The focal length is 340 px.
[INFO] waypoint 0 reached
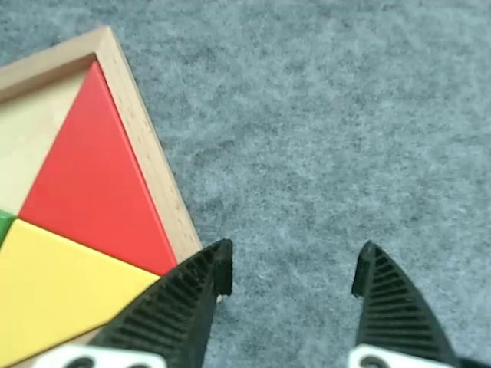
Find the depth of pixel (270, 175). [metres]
0.144m

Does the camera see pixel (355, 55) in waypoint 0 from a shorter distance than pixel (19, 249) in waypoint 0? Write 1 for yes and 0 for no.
0

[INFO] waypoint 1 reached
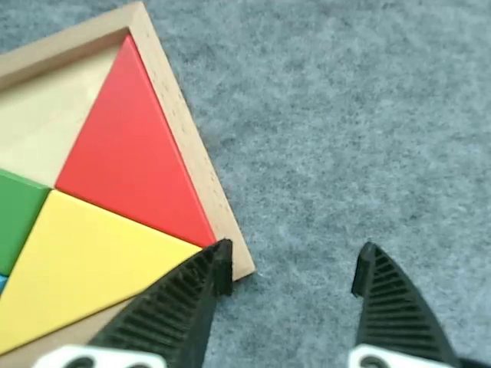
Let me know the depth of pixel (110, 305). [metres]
0.127m

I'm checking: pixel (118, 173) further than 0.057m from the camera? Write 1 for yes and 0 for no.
1

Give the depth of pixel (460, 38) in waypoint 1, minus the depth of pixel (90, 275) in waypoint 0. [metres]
0.025m

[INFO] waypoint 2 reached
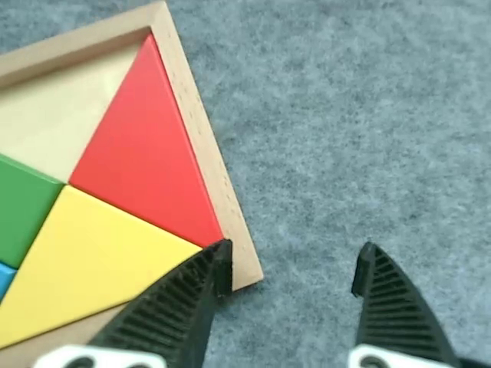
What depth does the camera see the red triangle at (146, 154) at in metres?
0.135m

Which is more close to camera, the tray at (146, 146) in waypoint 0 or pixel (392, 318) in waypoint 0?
Pixel (392, 318) in waypoint 0

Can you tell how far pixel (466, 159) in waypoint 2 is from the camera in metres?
0.144m

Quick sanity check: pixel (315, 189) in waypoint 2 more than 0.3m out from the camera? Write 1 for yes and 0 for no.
0

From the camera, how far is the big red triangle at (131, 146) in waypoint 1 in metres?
0.137m

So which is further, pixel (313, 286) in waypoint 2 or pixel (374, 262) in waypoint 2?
Pixel (313, 286) in waypoint 2

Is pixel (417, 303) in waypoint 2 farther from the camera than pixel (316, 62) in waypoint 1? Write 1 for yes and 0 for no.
0

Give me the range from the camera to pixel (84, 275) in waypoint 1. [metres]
0.128m

